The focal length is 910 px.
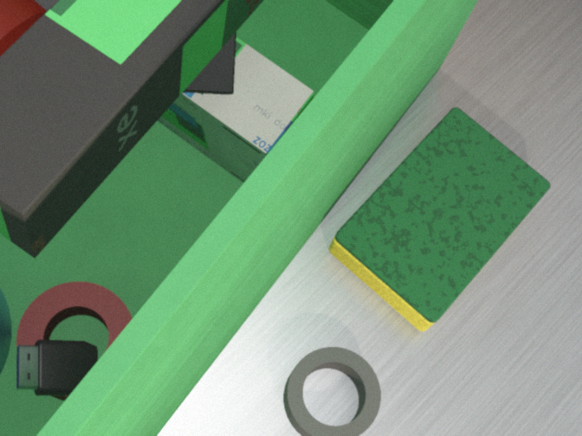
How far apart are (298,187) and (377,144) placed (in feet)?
0.62

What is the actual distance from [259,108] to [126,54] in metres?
0.12

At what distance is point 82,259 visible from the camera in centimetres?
48.3

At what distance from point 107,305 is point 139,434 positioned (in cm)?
9.3

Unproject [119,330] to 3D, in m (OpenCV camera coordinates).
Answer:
(-0.085, 0.056, 0.454)

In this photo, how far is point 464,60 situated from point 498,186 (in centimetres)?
9.6

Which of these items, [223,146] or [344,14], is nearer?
[223,146]

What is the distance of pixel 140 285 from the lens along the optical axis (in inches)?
18.98

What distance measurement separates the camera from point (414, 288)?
0.47 metres

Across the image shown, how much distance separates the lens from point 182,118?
467mm

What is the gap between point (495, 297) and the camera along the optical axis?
1.663ft

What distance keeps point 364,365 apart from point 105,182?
0.17 metres

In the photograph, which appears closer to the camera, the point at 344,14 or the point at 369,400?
the point at 369,400

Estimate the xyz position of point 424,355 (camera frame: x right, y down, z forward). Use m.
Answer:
(0.072, 0.074, 0.491)

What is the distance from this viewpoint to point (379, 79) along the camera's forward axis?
33.3 cm

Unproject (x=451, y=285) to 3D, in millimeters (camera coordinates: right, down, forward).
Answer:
(84, 35, 477)

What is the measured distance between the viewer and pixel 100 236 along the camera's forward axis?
1.602 feet

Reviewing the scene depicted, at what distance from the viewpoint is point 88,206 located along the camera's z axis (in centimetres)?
49.3

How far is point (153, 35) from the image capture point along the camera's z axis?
311 mm

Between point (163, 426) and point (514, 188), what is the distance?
0.23 metres
